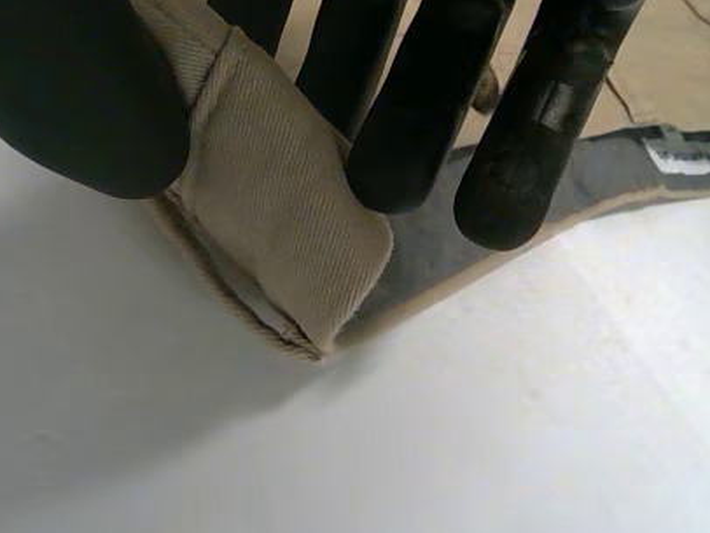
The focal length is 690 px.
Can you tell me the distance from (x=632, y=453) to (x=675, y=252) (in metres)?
0.097

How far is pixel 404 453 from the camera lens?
0.162m

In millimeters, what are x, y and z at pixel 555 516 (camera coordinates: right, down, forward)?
(48, 61, 176)

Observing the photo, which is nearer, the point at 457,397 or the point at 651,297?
the point at 457,397

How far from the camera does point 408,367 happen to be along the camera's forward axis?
0.173 metres

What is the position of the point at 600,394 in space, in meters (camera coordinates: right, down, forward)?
(0.070, 0.036, 0.207)

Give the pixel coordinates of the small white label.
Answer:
(688, 158)

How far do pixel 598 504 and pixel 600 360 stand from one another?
45 millimetres

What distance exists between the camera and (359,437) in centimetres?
15.7

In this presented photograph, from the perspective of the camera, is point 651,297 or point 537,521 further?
point 651,297

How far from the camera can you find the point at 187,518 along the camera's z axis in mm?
128

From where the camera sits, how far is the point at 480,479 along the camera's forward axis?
0.169m

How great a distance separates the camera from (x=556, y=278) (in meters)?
0.222

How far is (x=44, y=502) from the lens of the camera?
117mm

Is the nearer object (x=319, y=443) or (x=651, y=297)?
(x=319, y=443)

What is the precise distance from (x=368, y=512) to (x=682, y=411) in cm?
12.2

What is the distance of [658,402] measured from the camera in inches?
8.62
